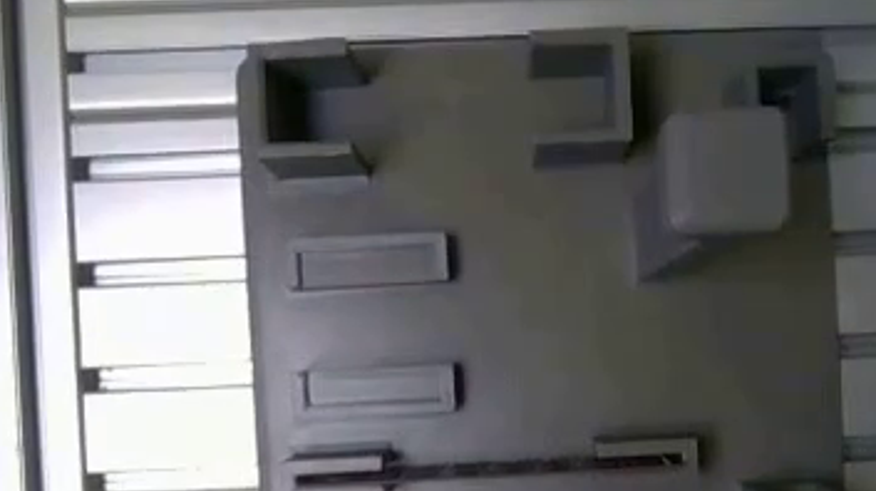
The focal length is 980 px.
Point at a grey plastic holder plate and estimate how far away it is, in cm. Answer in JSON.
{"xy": [462, 345], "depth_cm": 35.9}
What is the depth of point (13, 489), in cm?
36.1
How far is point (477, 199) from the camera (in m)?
0.36
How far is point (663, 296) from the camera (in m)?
0.36
